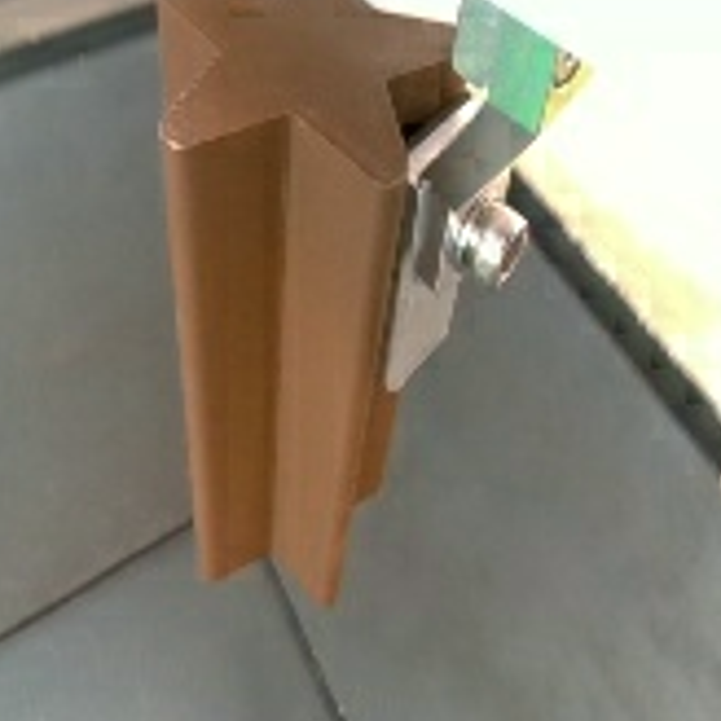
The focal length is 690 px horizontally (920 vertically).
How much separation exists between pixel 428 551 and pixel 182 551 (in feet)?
0.499

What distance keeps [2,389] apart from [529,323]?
0.274 meters

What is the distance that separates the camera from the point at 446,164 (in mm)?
118

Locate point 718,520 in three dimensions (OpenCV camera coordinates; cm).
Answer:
(14.9, 5.1, 30.1)

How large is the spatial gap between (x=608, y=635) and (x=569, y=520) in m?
0.041

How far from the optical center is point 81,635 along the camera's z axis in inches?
14.66

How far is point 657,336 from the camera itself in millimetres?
330

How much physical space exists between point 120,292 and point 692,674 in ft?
1.021

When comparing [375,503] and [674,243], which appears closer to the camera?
[375,503]

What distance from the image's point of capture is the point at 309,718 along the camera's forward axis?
14.66 inches

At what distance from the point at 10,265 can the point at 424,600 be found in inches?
9.92

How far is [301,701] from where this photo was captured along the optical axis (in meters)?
0.376

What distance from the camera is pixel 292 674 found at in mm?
382

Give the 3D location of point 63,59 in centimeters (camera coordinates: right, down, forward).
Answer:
(-15.8, -12.1, 35.7)

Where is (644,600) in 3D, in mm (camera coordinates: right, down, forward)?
(123, 78, 309)

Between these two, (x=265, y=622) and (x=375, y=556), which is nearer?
(x=375, y=556)

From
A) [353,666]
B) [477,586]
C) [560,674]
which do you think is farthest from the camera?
[353,666]

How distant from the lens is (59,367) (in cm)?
36.3

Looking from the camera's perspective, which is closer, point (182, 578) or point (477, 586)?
point (477, 586)

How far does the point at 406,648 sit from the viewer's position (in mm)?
354

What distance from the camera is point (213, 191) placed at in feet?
0.365

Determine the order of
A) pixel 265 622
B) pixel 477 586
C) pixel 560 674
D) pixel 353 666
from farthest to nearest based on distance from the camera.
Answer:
pixel 265 622, pixel 353 666, pixel 477 586, pixel 560 674
